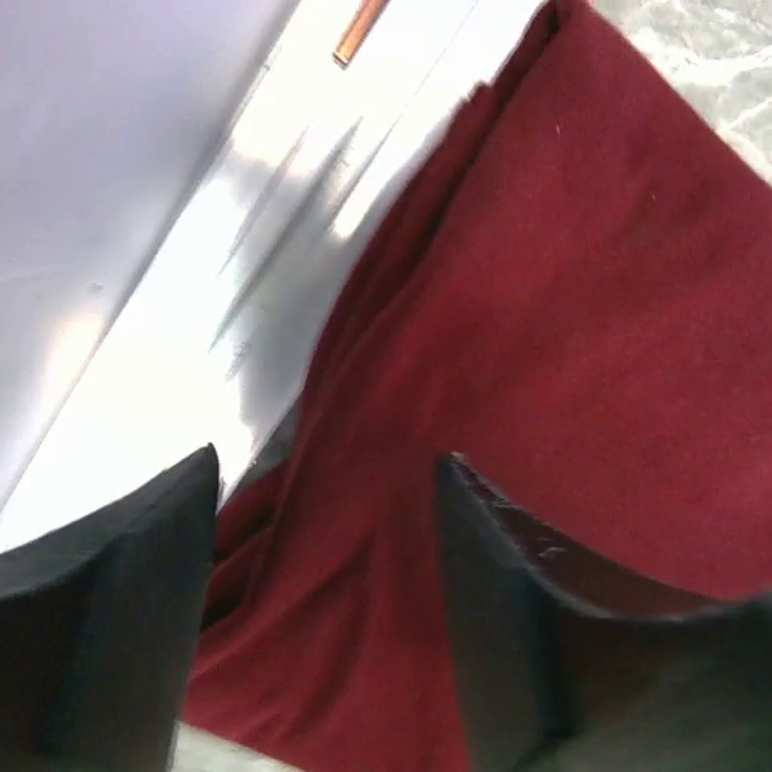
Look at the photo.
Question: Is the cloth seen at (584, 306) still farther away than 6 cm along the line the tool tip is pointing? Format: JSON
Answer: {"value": false}

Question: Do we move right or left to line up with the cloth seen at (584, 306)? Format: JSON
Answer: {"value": "right"}

